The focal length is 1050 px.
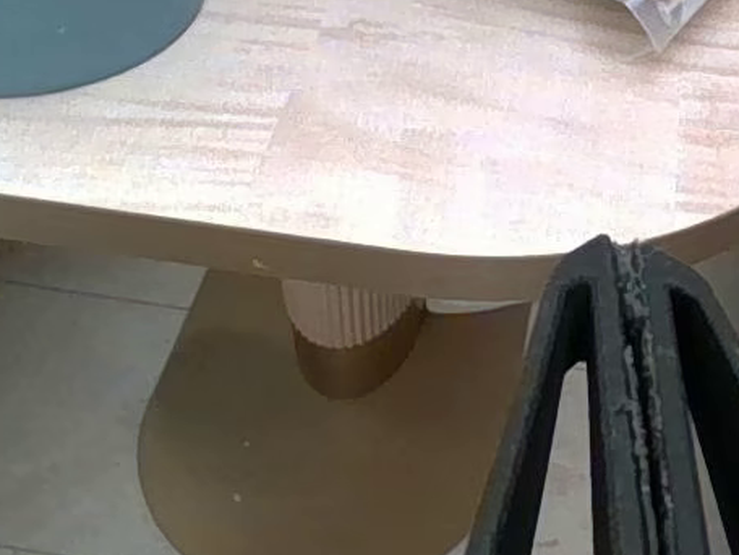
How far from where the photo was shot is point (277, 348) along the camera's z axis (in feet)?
3.755

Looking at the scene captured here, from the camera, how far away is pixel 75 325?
1187 millimetres

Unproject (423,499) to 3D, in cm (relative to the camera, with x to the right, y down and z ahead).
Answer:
(5.4, 21.6, 100.5)

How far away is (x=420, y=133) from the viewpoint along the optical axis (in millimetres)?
337

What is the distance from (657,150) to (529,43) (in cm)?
7.0

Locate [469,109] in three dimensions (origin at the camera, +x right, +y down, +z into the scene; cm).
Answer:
(3.4, -5.5, 34.4)

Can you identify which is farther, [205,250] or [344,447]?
[344,447]

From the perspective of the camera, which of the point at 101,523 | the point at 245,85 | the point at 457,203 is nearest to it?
the point at 457,203

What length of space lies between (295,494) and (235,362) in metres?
0.181

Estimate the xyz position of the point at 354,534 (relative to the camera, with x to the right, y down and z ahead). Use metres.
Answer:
(-0.013, 0.244, 0.985)

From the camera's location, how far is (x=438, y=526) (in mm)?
985

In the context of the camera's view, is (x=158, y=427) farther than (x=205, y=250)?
Yes

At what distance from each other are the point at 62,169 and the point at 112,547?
2.430 ft

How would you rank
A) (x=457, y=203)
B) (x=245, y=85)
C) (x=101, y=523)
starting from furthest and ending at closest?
(x=101, y=523) → (x=245, y=85) → (x=457, y=203)

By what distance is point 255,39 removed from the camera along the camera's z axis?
376mm

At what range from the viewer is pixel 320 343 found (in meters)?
1.062

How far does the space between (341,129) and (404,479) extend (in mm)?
725

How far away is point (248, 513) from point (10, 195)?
729 mm

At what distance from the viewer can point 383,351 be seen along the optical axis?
1077mm

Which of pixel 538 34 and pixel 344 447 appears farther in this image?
pixel 344 447

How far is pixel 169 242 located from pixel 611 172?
13.6 cm

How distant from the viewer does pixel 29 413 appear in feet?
3.647

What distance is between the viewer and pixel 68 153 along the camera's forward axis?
1.108 feet
